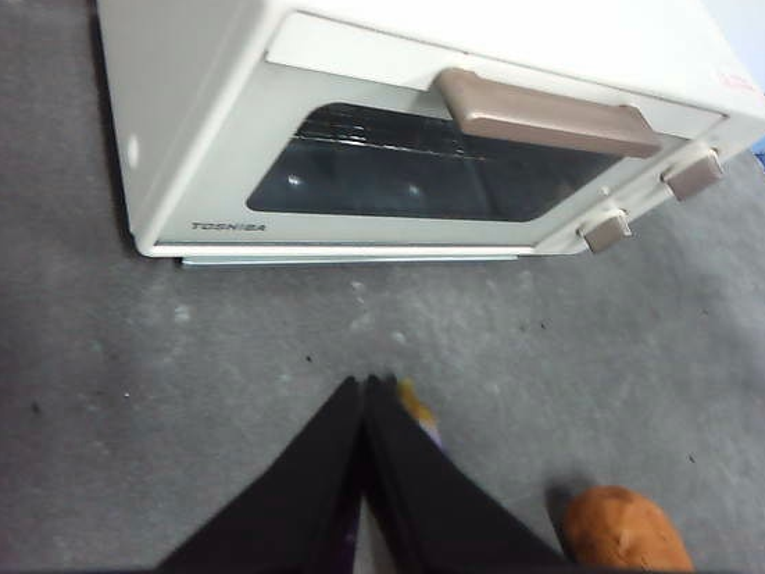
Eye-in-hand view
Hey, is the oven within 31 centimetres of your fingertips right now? Yep.
